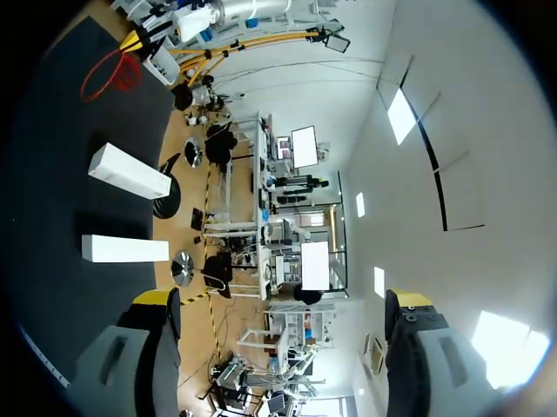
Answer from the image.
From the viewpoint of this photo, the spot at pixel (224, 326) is 2.21 m away.
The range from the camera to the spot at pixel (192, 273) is 1.77 m.
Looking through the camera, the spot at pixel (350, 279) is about 5.37 m away.
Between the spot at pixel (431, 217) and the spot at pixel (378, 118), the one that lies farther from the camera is the spot at pixel (378, 118).
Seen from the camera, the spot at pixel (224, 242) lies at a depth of 2.58 m.
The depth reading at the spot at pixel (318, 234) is 5.97 m.
